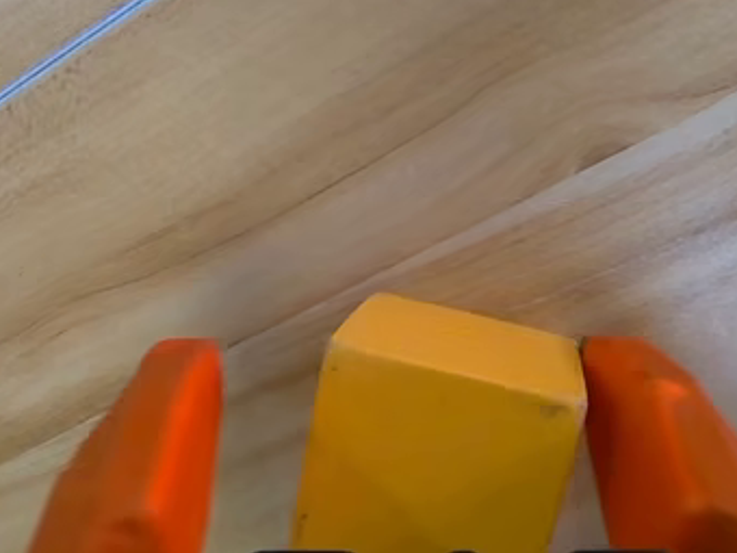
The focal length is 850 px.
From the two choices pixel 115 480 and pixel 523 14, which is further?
pixel 523 14

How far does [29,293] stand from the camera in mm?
177

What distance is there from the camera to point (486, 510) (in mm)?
124

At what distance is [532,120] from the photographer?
5.92 inches

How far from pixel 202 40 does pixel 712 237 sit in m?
0.099

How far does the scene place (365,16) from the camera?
15.3 centimetres

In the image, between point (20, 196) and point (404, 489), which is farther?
point (20, 196)

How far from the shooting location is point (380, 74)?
15.5cm

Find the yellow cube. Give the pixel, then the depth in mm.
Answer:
(436, 426), 123 mm

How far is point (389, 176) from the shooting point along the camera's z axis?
157 millimetres

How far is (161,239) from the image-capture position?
169mm

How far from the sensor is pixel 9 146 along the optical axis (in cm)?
17.3

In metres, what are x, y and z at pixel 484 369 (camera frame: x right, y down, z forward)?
(0.017, 0.014, 0.123)

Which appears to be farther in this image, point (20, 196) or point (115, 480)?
point (20, 196)

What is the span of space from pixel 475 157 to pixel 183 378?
0.065 m

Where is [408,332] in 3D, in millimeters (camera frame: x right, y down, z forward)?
(6, 9, 132)

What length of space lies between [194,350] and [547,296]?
64 mm

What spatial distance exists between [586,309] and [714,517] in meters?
0.059
